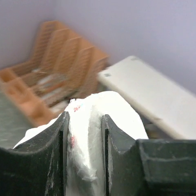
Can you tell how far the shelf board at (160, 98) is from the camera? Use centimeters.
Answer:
Around 43.8 cm
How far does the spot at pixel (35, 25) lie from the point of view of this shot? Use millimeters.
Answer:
Around 711 mm
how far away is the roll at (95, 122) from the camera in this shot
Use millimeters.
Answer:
Around 127 mm
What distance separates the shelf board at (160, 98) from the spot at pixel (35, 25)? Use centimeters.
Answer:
Around 62.2 cm
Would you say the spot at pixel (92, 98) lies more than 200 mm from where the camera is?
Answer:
No
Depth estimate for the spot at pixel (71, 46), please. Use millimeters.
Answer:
Around 686 mm
